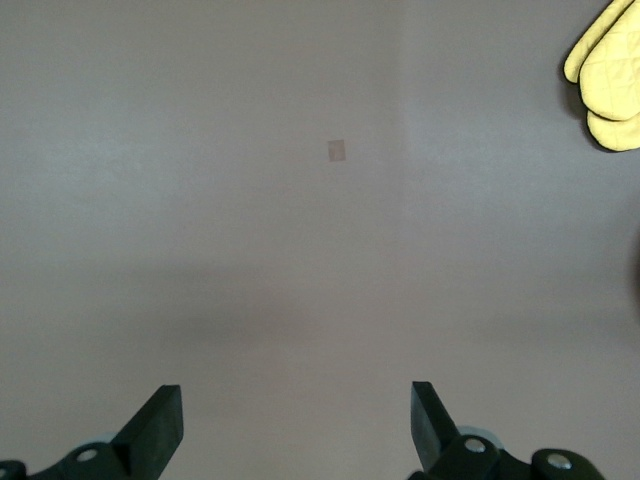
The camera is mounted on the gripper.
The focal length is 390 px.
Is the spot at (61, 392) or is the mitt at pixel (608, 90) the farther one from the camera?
The spot at (61, 392).

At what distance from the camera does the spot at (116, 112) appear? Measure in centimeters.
Approx. 56.1 cm.

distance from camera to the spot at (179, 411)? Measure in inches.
Approx. 6.0 in.

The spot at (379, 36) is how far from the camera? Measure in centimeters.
Approx. 53.6 cm.

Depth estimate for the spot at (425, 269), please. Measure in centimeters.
Approx. 56.7 cm.

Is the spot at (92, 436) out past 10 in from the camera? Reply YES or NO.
YES.

